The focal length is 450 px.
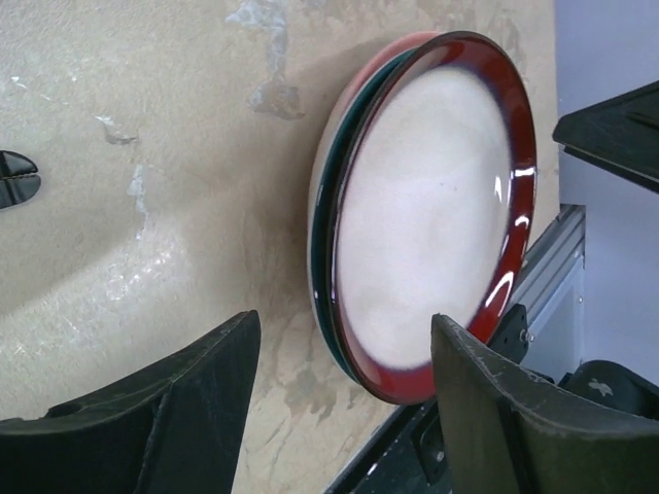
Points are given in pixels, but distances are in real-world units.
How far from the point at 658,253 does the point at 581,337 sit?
18.0 centimetres

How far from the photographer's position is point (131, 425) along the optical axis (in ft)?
0.23

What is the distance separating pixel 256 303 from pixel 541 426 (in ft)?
0.63

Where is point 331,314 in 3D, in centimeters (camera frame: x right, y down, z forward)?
(0.1, 2.9, 18.9)

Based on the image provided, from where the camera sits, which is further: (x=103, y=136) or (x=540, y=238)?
(x=540, y=238)

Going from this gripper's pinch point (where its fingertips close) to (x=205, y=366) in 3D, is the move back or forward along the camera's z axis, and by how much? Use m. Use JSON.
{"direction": "back", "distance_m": 0.048}

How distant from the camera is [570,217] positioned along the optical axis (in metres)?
0.56

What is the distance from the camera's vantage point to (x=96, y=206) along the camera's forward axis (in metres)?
0.18

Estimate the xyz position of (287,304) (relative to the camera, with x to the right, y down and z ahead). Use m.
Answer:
(-0.023, 0.032, 0.253)

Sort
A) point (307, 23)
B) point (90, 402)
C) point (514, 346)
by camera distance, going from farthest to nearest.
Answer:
point (514, 346)
point (307, 23)
point (90, 402)

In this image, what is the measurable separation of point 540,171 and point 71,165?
0.44 meters

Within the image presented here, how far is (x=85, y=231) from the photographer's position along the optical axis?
178 mm

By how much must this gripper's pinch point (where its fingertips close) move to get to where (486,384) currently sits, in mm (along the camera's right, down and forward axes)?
(25, 2, -64)

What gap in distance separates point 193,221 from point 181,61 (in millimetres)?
68

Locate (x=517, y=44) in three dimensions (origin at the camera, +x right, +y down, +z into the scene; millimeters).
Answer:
(168, -180, 381)

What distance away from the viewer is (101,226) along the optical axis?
0.594 ft

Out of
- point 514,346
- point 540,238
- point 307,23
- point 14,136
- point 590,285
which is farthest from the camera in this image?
point 590,285

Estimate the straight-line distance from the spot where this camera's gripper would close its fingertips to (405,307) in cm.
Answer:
12.4

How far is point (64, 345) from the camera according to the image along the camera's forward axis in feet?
0.59

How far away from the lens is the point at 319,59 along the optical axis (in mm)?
238

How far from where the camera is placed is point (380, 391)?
0.740 ft

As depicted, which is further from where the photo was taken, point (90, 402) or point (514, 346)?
point (514, 346)

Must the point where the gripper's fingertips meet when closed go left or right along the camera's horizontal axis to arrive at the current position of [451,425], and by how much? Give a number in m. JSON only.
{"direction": "right", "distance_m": 0.026}

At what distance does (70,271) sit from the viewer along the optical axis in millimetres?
176

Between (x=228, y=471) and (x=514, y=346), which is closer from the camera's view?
(x=228, y=471)

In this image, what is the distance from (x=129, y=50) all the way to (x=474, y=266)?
0.755 ft

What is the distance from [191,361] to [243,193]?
130 millimetres
